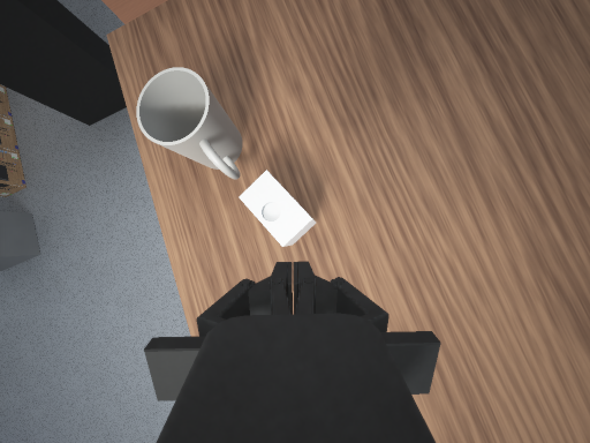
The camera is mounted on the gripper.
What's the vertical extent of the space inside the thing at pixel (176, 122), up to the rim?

94 mm.

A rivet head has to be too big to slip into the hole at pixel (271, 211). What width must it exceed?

22 mm.

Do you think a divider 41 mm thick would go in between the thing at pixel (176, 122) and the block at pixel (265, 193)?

No.

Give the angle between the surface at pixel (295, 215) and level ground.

0 deg.

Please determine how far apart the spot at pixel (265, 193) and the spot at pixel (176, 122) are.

157 mm.

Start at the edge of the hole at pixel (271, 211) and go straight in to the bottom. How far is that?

7 mm.

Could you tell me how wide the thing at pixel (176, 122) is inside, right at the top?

76 mm.

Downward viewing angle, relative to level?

80 deg.

